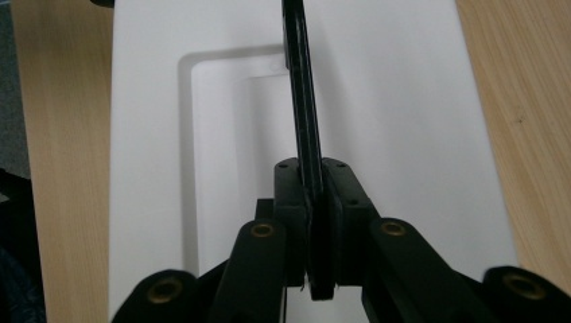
[INFO] dist the spot at pixel 194,109 to the white lid seen at 404,135 (inches): 4.2
[INFO] 3D dist the spot at pixel 65,34 to the spot at pixel 39,81 (inches): 2.2
[INFO] greater camera distance (the spot at pixel 395,229, the white lid seen at 404,135): white lid seen at 404,135
